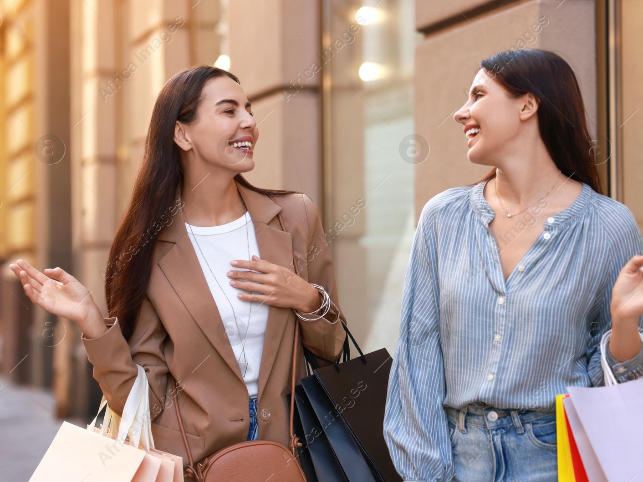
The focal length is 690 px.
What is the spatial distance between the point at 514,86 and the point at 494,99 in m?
0.06

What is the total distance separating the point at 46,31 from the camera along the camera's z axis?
351 inches

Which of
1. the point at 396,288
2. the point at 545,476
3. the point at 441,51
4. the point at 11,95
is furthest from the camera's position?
the point at 11,95

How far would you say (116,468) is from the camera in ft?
6.69

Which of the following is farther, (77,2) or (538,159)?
(77,2)

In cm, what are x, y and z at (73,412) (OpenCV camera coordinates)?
(-299, 206, 830)

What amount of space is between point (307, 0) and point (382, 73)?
0.94m

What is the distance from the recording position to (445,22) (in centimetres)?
337

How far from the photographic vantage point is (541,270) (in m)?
1.79

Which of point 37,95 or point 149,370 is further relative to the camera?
point 37,95

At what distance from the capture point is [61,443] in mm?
2106

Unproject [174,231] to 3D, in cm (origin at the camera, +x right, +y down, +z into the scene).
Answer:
(-52, -3, 242)

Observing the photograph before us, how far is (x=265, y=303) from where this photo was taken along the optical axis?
236 cm

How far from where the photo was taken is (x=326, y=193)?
4972 millimetres

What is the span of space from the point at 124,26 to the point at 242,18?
3511mm

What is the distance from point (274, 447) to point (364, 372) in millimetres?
439

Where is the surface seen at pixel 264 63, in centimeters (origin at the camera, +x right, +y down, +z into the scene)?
(-41, -128, 497)

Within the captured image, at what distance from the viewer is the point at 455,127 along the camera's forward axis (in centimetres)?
322

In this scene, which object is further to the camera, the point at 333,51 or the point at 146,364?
the point at 333,51

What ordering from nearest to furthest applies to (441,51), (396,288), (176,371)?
(176,371)
(441,51)
(396,288)

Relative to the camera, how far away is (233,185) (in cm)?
257

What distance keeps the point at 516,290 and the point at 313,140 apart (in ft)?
10.8

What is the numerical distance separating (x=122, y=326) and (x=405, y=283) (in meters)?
0.97
